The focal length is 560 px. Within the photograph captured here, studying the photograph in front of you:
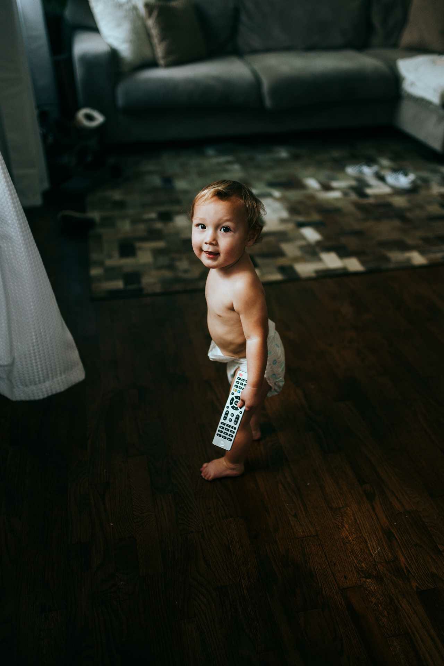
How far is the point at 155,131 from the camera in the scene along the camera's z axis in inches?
132

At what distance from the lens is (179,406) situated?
165 centimetres

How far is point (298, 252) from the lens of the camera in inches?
96.4

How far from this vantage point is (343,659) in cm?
106

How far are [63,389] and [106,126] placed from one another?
214cm

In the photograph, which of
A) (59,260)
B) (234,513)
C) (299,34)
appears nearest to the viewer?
(234,513)

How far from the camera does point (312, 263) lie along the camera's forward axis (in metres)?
2.37

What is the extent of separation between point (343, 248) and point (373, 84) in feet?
4.87

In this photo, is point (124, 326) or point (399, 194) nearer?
point (124, 326)

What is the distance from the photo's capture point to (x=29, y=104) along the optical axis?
263 centimetres

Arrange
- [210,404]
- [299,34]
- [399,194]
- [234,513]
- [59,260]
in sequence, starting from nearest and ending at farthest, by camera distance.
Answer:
[234,513]
[210,404]
[59,260]
[399,194]
[299,34]

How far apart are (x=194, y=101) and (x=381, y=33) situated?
1601mm

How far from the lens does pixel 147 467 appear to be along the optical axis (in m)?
1.45

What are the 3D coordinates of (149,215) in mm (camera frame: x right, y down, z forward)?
(-357, -580, 2752)

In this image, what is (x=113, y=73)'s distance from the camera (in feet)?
10.4

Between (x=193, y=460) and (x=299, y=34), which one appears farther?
(x=299, y=34)

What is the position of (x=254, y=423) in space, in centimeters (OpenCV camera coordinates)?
(9, 25, 154)

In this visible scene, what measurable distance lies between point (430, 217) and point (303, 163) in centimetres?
91

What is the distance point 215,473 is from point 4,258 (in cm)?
76

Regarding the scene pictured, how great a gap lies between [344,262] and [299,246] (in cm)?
23

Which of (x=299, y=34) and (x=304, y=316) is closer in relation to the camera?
(x=304, y=316)

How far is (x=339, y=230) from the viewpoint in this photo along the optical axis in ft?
8.61

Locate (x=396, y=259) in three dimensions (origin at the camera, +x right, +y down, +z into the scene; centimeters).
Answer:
(75, -31, 239)
